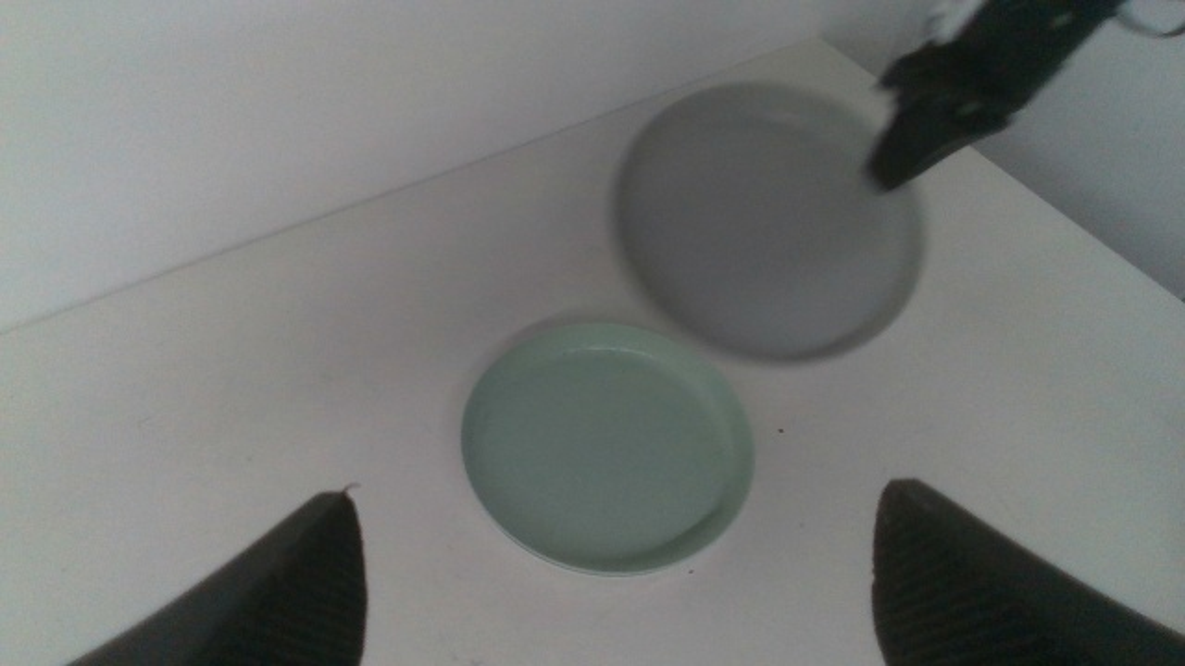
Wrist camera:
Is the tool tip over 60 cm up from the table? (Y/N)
N.
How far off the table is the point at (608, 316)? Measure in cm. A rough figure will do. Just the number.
0
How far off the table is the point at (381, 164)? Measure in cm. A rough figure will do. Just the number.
3
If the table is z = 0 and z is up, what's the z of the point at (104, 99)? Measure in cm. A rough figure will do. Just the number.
15
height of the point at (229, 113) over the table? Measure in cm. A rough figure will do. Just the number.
11
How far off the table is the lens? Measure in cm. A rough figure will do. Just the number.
47
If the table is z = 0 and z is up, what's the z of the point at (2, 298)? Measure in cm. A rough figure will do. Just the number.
3
